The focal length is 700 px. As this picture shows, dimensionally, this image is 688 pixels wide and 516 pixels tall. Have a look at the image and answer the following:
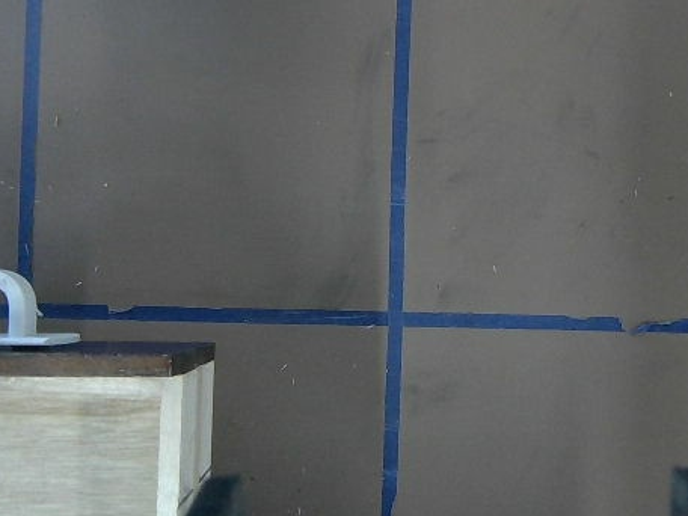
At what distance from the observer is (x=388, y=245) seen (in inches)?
18.33

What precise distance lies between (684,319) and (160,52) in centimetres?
39.2

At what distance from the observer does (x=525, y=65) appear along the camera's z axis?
455mm

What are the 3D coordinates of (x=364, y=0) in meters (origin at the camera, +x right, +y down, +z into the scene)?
(0.013, -0.170, 0.458)

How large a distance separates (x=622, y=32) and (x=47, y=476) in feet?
1.41

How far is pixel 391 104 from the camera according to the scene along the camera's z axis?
46.0 centimetres

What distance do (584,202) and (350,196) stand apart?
0.16 m

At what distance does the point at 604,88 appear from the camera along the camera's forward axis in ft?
1.49

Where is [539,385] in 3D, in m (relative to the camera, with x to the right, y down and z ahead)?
(0.131, 0.086, 0.466)

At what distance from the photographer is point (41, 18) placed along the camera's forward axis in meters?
0.47

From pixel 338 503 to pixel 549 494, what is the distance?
0.14 meters

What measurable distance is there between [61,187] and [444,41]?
270 mm

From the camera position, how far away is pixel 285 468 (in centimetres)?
47.6

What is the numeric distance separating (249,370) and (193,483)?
0.14 m

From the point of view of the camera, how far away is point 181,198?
1.541 feet

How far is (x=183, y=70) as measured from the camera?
0.47 meters

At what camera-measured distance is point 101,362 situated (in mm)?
296

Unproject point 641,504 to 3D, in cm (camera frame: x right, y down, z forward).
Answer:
(20.2, 16.8, 46.7)
